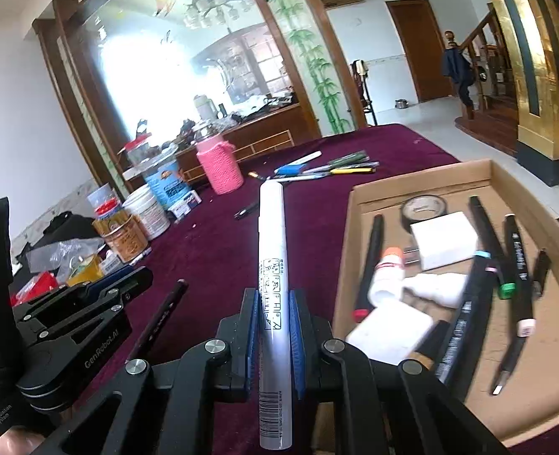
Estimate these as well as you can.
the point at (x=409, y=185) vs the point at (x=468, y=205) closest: the point at (x=468, y=205)
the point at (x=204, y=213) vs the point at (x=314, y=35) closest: the point at (x=204, y=213)
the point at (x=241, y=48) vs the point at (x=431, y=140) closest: the point at (x=241, y=48)
